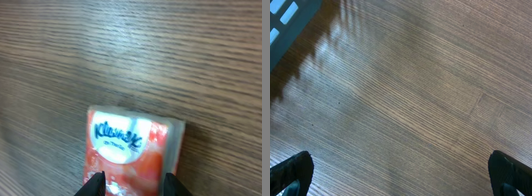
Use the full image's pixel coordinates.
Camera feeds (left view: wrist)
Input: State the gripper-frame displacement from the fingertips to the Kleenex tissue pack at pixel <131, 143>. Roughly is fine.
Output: Left: 1 mm, up: 14 mm and forward: 11 mm
